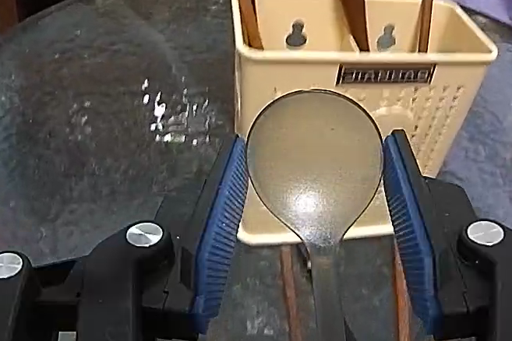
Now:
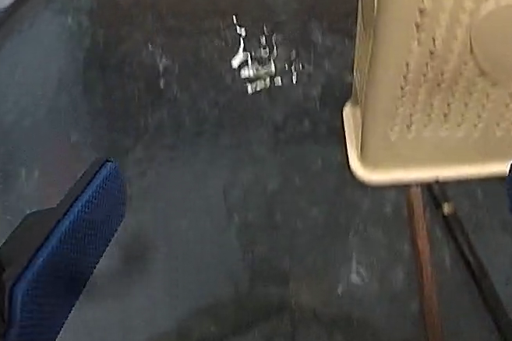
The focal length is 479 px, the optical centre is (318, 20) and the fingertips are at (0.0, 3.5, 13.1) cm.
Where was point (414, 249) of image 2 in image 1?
[284, 296]
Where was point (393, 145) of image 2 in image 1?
[264, 216]
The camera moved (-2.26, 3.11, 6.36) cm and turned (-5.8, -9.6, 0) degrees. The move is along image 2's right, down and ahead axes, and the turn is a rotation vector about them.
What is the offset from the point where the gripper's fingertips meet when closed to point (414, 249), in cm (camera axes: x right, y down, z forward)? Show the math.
In image 1: (284, 296)
Lens distortion: too large to triangulate
Depth ≈ 21.4 cm
Right of the camera ≈ 4.7 cm
Down from the camera ≈ 11.3 cm
Offset = (right, down, depth) - fingertips = (4.7, 11.3, 21.4) - (0.0, 3.5, 13.1) = (4.7, 7.8, 8.3) cm
If I closed now, would that point be between the fingertips? no
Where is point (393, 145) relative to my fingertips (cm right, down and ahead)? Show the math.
In image 1: (264, 216)
Lens distortion: too large to triangulate
Depth ≈ 23.5 cm
Right of the camera ≈ 3.8 cm
Down from the camera ≈ 6.3 cm
Offset = (right, down, depth) - fingertips = (3.8, 6.3, 23.5) - (0.0, 3.5, 13.1) = (3.8, 2.8, 10.4) cm
If I closed now, would that point be between the fingertips? no
